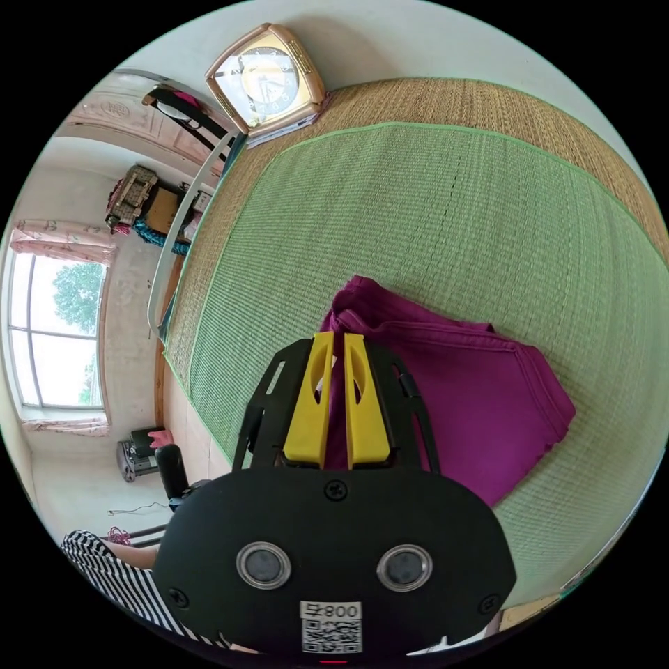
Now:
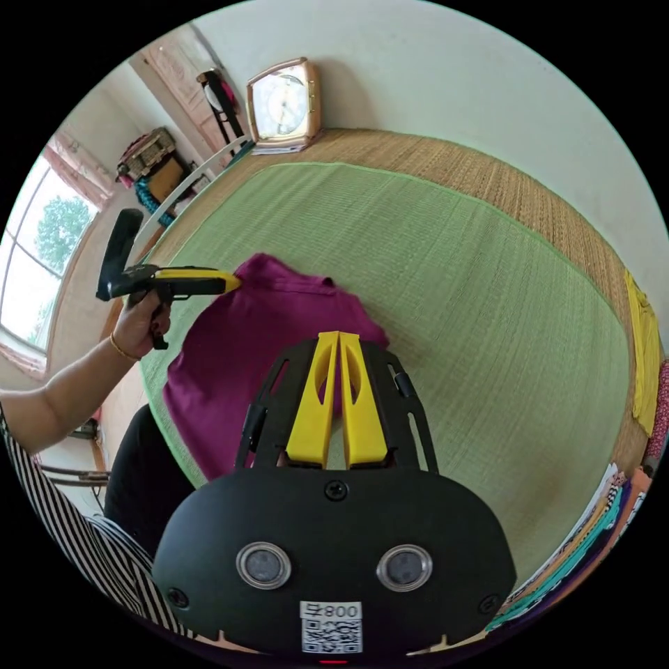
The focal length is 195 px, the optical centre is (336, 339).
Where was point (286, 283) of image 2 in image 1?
[419, 325]
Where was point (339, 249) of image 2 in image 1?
[470, 252]
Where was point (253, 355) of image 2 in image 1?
hidden
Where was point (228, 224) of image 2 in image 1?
[262, 237]
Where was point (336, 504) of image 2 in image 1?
on the gripper
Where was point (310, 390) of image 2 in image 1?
moved
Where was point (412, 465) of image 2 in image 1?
on the gripper
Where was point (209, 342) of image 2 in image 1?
hidden
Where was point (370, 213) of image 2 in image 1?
[483, 188]
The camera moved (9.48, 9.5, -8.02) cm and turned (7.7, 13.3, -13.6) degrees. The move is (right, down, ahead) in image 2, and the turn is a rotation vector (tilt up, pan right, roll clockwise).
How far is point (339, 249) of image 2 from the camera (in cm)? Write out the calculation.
Match in image 1: (470, 252)
Lens distortion: too large to triangulate
Estimated depth ≈ 25.8 cm
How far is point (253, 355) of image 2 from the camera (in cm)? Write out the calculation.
Match in image 1: hidden, so can't triangulate
Estimated depth ≈ 23.2 cm
